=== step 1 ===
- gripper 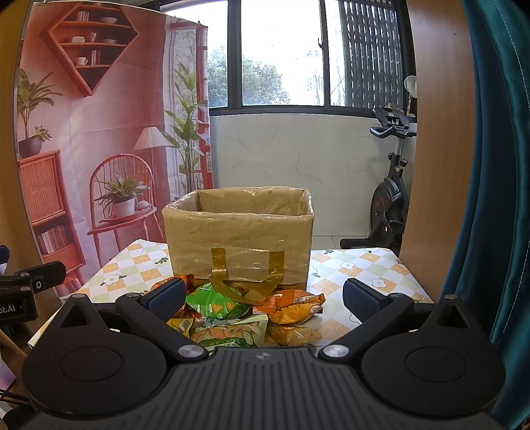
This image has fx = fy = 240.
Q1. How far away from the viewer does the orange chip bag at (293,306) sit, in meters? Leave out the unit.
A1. 0.396

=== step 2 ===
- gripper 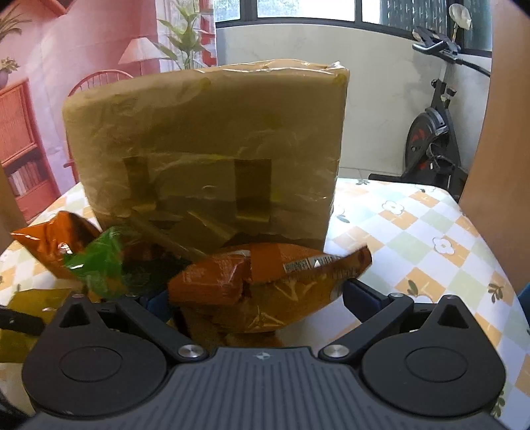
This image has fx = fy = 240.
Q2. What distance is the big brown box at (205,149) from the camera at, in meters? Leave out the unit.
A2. 0.185

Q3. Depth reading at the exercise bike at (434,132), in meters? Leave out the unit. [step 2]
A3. 0.990

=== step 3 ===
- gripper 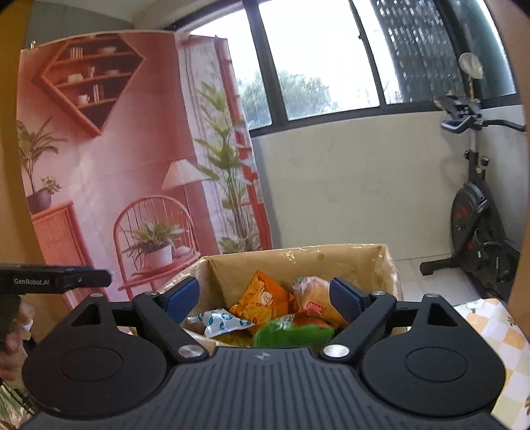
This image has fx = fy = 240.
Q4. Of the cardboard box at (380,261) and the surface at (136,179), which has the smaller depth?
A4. cardboard box at (380,261)

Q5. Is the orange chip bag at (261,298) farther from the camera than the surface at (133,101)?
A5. No

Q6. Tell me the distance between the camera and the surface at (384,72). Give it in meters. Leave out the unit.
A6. 1.378

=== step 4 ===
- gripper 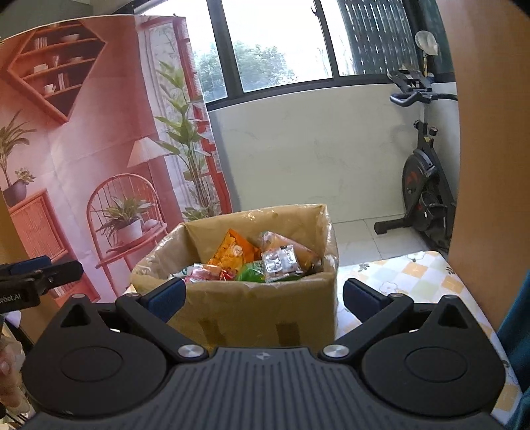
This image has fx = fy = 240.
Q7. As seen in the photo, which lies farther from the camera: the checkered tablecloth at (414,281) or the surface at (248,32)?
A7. surface at (248,32)

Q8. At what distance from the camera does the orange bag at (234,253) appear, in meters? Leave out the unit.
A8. 0.423

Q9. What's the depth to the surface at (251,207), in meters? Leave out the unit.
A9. 1.898

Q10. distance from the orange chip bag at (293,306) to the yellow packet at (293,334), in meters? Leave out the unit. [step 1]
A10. 0.049

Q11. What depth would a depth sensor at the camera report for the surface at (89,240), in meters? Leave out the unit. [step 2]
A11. 0.204

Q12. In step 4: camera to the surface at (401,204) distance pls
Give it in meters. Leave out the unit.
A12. 1.700

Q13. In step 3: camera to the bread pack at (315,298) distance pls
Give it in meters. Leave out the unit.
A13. 0.270

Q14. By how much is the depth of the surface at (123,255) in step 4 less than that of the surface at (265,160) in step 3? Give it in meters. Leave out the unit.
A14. 0.592

